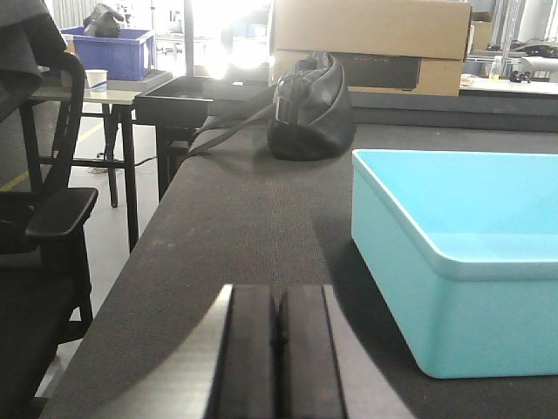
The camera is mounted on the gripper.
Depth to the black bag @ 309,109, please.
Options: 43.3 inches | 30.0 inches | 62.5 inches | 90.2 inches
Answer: 30.0 inches
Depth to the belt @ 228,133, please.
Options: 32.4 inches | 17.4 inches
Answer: 32.4 inches
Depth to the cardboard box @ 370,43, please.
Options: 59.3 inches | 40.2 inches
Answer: 40.2 inches
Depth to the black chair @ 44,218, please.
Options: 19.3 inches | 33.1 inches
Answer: 33.1 inches
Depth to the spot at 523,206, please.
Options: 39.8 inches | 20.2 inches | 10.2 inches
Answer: 20.2 inches
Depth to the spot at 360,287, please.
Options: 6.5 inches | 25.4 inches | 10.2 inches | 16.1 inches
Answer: 16.1 inches
